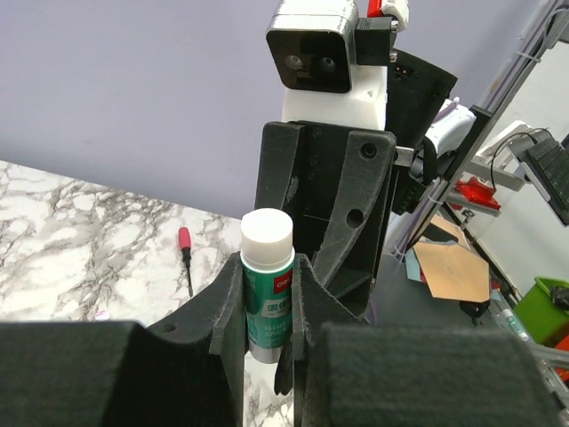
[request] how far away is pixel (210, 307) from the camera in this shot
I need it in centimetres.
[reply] ~8.8 cm
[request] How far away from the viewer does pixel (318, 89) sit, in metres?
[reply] ~0.191 m
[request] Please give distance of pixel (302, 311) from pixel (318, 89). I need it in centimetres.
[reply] ~14.1 cm
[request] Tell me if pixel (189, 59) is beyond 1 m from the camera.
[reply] no
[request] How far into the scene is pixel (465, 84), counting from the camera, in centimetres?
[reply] ~70.4 cm
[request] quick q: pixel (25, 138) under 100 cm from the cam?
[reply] yes
